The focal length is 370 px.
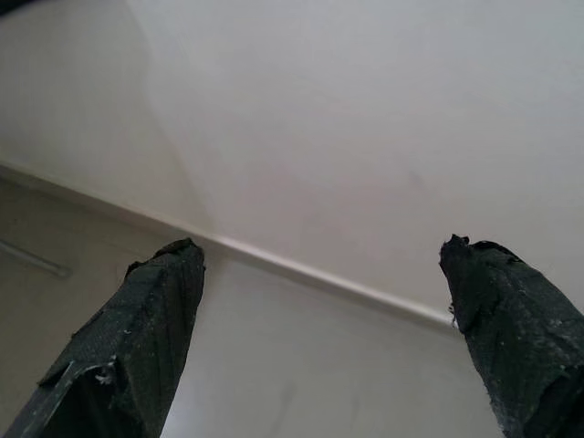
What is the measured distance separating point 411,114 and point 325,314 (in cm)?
53.2

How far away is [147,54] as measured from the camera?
54.6 centimetres

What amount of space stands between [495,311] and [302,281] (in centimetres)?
84.4

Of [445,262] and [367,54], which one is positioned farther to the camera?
[367,54]

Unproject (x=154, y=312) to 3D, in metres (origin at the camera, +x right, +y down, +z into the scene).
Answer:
(-0.026, 0.019, 0.071)

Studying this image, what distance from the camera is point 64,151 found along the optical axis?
2.779ft

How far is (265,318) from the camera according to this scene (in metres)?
0.85

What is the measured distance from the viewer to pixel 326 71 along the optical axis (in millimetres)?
480

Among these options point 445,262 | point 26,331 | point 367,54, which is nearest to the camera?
point 445,262

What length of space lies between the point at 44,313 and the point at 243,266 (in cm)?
44.4

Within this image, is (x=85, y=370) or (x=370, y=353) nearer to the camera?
(x=85, y=370)

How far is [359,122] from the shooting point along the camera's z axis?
52.7 cm

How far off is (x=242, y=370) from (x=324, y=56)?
656mm

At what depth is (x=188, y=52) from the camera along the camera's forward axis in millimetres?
521

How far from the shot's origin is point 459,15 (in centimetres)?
38.2

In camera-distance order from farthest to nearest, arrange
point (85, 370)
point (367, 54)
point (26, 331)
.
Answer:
point (26, 331) → point (367, 54) → point (85, 370)

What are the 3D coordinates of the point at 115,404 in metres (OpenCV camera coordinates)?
(-0.030, 0.032, 0.062)

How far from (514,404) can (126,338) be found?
72 mm

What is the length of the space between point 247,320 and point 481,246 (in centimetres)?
80.1

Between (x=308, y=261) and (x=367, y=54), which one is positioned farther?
(x=308, y=261)

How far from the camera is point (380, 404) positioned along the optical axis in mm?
791

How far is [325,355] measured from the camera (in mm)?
826

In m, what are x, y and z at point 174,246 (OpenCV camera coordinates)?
(-0.032, 0.008, 0.099)
